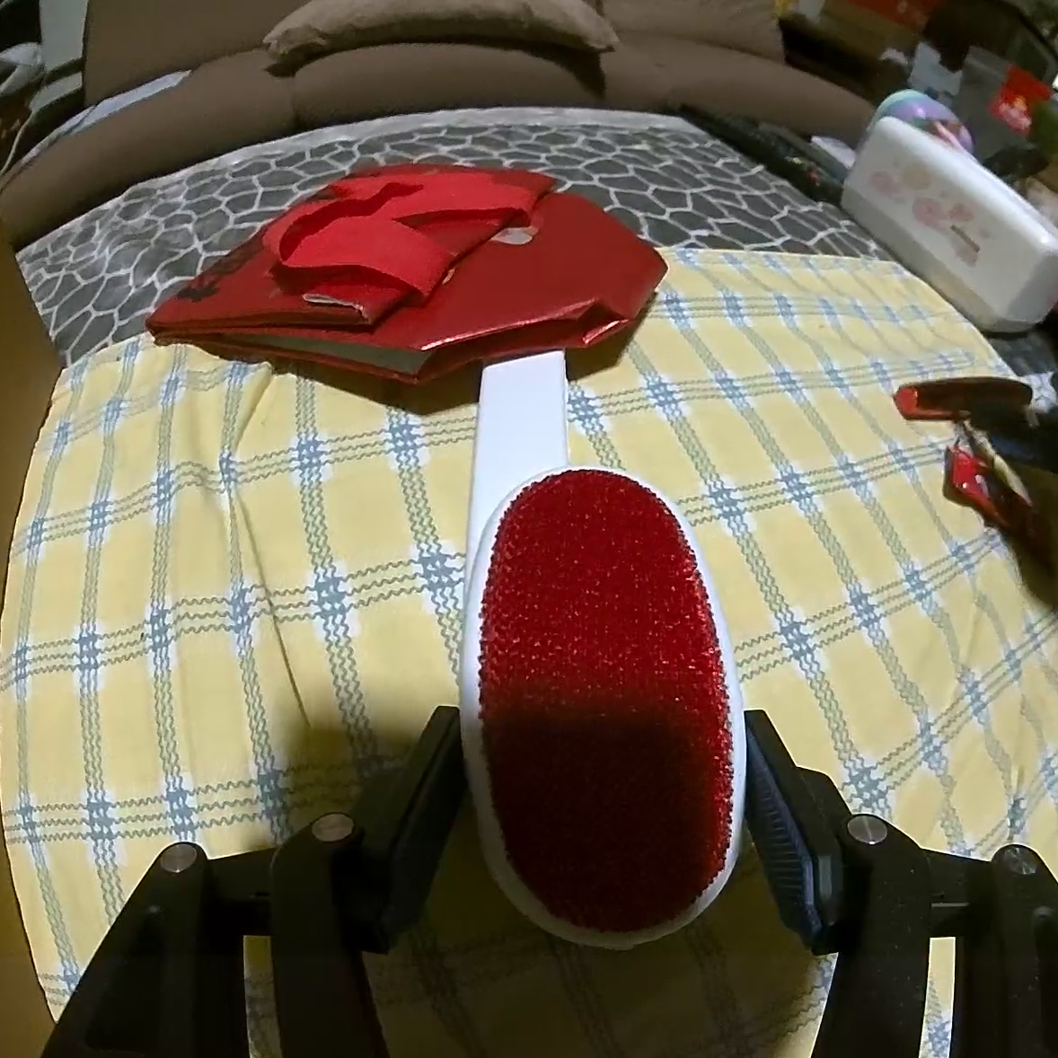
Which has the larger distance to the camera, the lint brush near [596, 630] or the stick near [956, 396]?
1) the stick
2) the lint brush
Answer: 1
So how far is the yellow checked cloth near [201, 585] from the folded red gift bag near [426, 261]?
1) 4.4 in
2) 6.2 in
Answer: 1
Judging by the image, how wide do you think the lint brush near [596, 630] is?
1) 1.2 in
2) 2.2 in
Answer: 2
